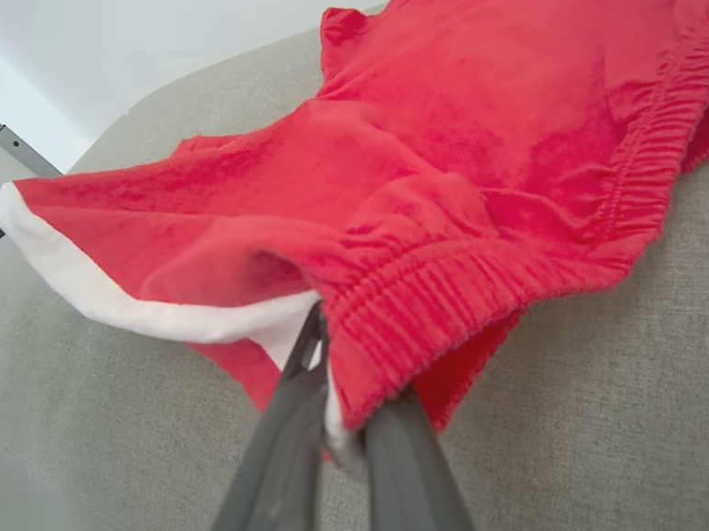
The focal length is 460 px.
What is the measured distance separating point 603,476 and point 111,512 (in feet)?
0.732

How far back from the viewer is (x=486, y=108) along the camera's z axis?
215mm

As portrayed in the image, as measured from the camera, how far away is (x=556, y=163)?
0.591 ft

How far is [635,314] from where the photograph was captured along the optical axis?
5.83 inches

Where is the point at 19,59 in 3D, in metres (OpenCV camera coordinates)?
(-0.704, -0.434, 0.971)

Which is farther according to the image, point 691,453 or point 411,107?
point 411,107

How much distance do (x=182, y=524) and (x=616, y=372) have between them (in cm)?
18.7

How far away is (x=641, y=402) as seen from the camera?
5.24 inches

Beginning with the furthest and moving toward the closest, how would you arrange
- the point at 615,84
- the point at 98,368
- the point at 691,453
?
the point at 98,368, the point at 615,84, the point at 691,453

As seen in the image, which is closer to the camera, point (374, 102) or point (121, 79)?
point (374, 102)

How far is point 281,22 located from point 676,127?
2.156 feet

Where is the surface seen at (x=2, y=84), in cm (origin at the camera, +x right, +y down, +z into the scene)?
(-74.4, -38.3, 97.1)

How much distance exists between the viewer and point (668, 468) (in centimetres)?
12.1

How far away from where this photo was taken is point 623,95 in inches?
6.96

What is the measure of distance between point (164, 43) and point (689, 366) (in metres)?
0.902

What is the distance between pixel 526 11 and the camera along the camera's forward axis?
247mm

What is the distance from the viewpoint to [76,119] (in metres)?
1.074

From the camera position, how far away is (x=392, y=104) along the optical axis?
0.254m

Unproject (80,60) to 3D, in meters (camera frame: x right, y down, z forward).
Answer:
(-0.542, -0.406, 0.921)

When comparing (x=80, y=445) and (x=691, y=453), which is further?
(x=80, y=445)

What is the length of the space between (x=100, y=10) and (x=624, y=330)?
965mm

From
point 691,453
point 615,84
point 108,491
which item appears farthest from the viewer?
point 108,491

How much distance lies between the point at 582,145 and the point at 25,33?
3.708 feet
